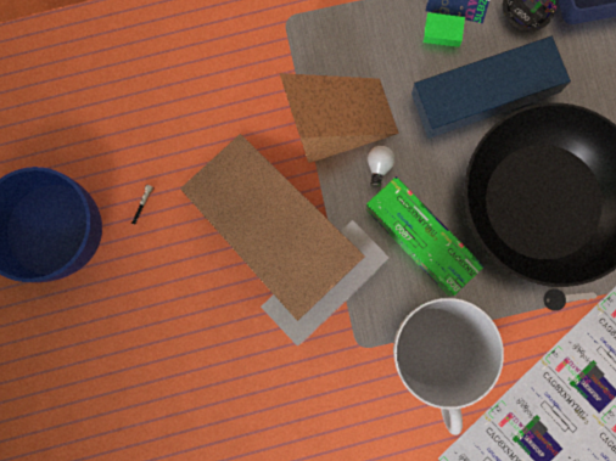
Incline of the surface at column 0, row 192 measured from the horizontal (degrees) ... 87 deg
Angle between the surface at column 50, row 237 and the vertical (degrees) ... 90 deg
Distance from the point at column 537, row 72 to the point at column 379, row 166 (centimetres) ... 17.9 centimetres
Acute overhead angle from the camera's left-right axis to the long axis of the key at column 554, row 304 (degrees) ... 4 deg
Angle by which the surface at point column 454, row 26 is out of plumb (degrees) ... 90 deg
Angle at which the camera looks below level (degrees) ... 82 deg
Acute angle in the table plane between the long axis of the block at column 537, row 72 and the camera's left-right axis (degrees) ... 19 deg
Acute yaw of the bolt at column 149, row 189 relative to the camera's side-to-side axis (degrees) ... 67 deg
